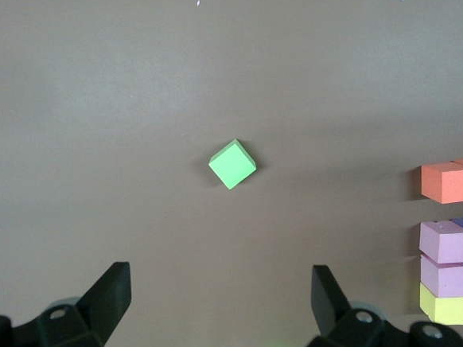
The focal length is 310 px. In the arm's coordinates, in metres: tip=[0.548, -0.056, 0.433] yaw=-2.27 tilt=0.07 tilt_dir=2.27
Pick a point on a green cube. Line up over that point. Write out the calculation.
Green cube: at (232, 164)
Where the gripper would land: (238, 165)
Gap right in the image ≈ -0.010 m
Gap up in the image ≈ 0.002 m
Image right, in the arm's axes = (cos(yaw), sin(yaw)) = (cos(-2.27), sin(-2.27)) = (-0.644, -0.765)
Image up, in the arm's axes = (-sin(yaw), cos(yaw)) = (0.765, -0.644)
Move = gap right × image right + gap up × image up = -0.010 × (-0.644, -0.765) + 0.002 × (0.765, -0.644) = (0.008, 0.006) m
Goal = tip + move = (0.548, -0.056) + (0.008, 0.006) = (0.556, -0.050) m
Distance to move = √(0.008² + 0.006²) = 0.010 m
Lined up before the move (within 0.02 m)? 0.010 < 0.02, so yes
